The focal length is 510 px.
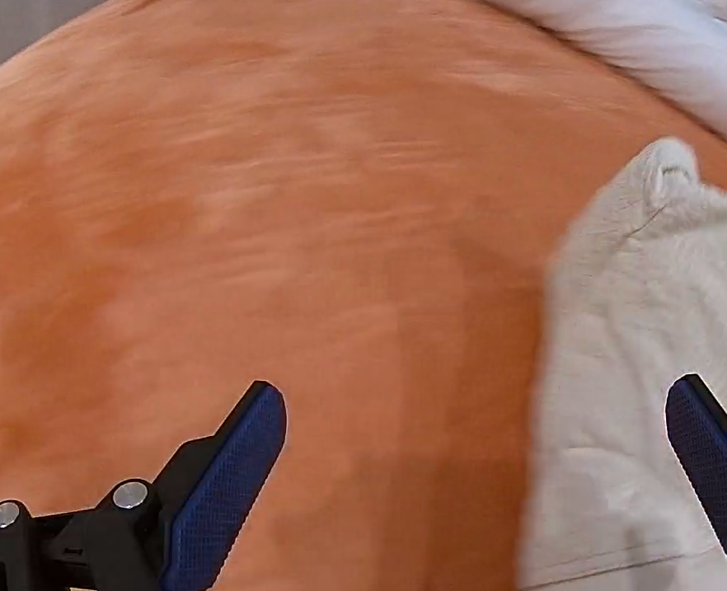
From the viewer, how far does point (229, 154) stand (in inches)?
17.10

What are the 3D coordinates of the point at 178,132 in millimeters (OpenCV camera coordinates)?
(-179, -144, 436)

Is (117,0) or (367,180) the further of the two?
(117,0)

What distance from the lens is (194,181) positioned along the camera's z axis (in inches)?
15.95

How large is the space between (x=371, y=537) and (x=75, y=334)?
224mm

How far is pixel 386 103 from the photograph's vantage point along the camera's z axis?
21.43 inches

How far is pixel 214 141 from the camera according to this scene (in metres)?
0.440

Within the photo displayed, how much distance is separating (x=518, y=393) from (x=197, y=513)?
31.1cm

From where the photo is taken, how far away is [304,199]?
42.4 cm

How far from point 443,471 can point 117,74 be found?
0.495 m

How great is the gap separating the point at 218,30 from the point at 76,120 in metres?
0.243

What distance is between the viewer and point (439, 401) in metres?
0.337

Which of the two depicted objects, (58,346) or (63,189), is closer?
(58,346)

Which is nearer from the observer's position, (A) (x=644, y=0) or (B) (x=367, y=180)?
(B) (x=367, y=180)

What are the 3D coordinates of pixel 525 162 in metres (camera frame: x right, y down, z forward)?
(0.182, -0.151, 0.540)

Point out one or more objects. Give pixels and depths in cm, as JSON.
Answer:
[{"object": "orange blanket", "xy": [213, 222], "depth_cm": 38.6}]

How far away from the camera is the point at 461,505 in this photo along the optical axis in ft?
0.958

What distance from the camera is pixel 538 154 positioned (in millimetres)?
557
